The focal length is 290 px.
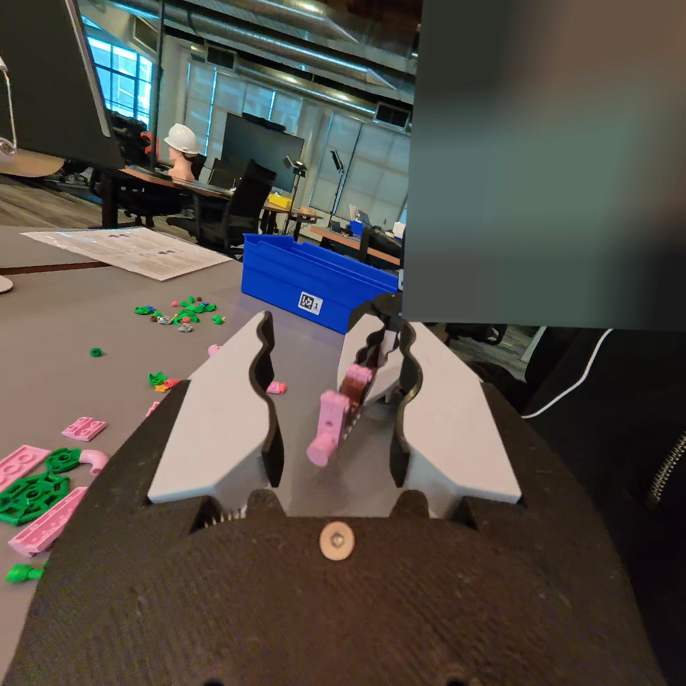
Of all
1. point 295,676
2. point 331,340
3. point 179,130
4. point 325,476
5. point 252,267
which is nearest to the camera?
point 295,676

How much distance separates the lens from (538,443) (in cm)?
7.3

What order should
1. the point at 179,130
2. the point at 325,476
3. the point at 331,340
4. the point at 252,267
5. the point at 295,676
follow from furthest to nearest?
the point at 179,130
the point at 252,267
the point at 331,340
the point at 325,476
the point at 295,676

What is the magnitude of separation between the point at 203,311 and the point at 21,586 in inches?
12.99

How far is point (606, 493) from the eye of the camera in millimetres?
185

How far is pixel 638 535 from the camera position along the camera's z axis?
16.3 centimetres

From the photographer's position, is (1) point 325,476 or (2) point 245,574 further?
(1) point 325,476

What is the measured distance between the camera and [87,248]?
474mm

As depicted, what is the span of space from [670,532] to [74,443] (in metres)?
0.348

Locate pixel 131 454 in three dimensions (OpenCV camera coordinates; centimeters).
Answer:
(-5.0, 2.6, 6.8)

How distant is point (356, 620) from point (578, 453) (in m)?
0.242

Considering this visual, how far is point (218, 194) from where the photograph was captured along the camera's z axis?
7.509 ft

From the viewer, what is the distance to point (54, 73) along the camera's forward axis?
0.997 feet

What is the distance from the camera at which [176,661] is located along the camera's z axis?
38 mm

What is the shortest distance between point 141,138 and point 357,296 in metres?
2.522

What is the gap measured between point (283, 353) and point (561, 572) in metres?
0.357

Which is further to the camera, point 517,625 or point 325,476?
point 325,476

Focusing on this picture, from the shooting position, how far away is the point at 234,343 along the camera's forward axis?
0.108m

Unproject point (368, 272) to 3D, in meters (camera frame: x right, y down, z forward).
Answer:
(0.054, -0.159, 0.647)

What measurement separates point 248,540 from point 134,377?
0.883 feet

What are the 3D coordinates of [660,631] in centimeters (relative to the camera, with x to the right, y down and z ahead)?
(15.4, 13.9, 14.2)

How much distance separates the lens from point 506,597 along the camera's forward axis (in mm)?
44

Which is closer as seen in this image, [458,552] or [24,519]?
[458,552]
